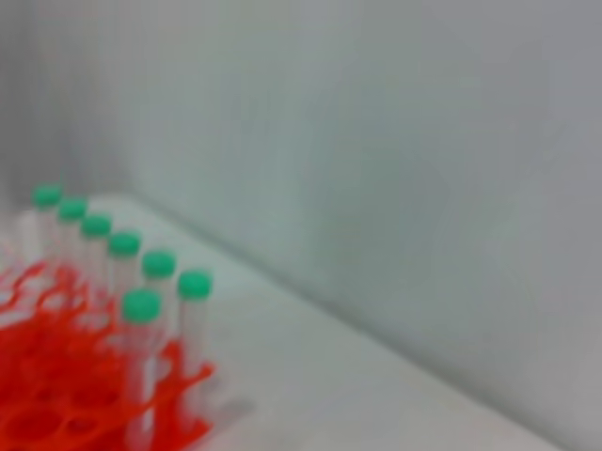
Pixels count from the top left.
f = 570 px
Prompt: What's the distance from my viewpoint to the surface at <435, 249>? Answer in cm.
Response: 49.3

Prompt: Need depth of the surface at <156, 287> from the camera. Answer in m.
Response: 0.370

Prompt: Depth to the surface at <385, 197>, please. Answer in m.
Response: 0.516

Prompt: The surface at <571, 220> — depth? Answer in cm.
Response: 41.0

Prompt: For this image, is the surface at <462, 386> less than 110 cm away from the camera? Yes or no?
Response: Yes.

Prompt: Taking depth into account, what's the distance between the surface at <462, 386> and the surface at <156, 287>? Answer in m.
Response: 0.282

